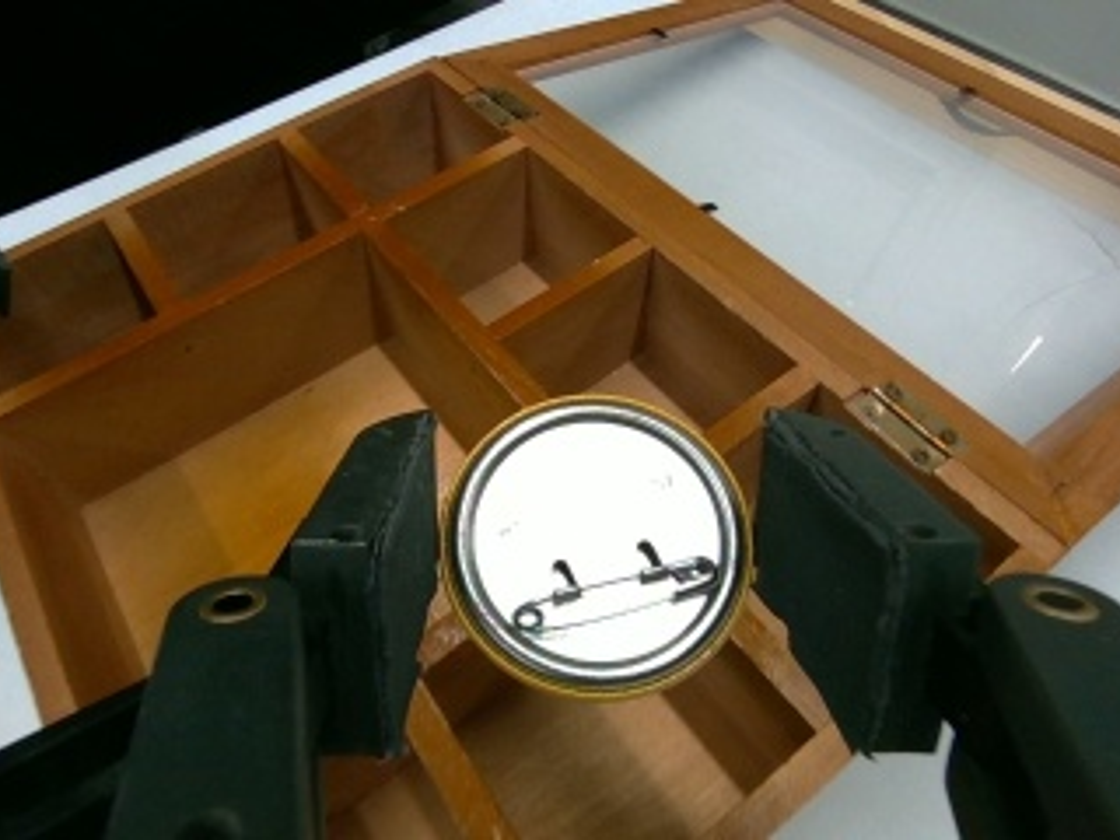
The round pin-back badge measures 3.5 cm across.
